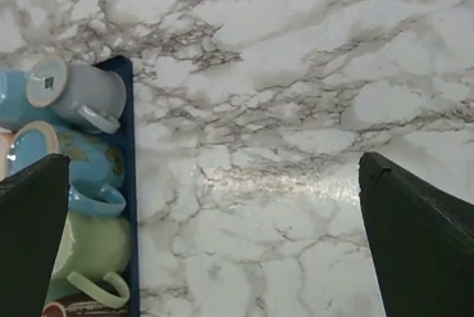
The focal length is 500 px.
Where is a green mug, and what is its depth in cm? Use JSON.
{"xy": [94, 248], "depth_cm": 53.6}
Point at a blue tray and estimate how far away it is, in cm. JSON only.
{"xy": [117, 64], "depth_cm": 67.8}
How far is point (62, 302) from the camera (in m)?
0.507
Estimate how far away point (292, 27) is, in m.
0.565
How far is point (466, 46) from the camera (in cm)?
46.9
